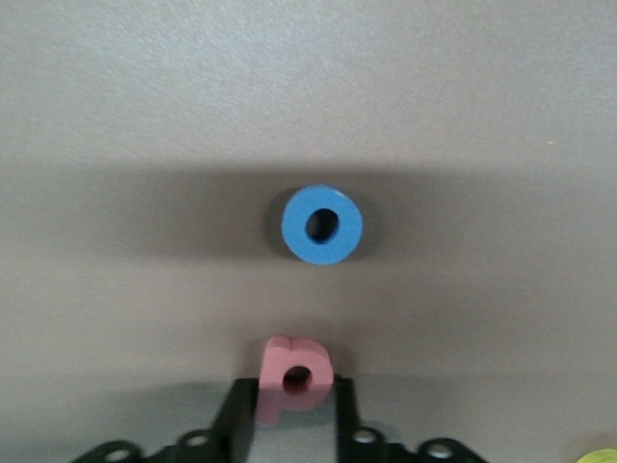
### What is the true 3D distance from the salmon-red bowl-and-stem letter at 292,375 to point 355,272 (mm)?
45 mm

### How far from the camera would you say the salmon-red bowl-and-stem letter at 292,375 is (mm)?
157 mm

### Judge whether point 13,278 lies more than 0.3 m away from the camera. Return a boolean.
false

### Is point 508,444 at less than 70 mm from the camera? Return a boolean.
false

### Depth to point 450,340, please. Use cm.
15.7 cm

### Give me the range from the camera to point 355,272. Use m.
0.148 m

